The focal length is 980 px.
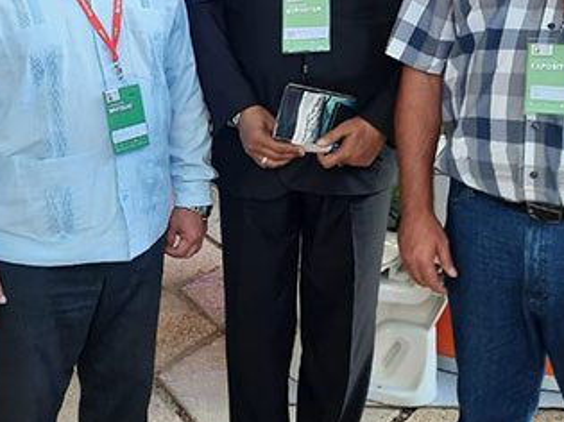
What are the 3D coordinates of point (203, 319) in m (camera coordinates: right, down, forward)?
(-0.30, 0.40, 3.71)

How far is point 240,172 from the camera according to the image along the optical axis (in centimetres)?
212

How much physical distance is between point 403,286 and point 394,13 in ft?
3.66

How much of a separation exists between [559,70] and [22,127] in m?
0.96

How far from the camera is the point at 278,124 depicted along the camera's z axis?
6.52 ft

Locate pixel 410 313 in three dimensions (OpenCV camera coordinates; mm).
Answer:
(372, 296, 2971)

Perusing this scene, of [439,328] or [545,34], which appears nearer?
[545,34]

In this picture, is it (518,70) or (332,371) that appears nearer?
(518,70)

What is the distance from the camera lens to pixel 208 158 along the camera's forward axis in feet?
6.83

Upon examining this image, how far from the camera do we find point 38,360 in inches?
76.1

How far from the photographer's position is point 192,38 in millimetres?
2058

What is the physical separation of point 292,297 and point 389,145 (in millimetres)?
415

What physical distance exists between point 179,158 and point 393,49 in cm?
50

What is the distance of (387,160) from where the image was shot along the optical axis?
2126 mm

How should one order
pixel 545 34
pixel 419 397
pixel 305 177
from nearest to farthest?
pixel 545 34 → pixel 305 177 → pixel 419 397

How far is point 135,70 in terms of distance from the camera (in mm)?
1857

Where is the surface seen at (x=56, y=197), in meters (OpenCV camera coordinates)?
(-0.43, -0.02, 1.82)

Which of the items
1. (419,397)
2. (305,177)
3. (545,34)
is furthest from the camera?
(419,397)

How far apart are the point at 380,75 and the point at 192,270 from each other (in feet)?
7.54

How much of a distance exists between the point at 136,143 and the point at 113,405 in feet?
1.93

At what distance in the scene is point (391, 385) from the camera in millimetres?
3081

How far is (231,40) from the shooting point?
208 cm

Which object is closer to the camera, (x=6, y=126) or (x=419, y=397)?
(x=6, y=126)
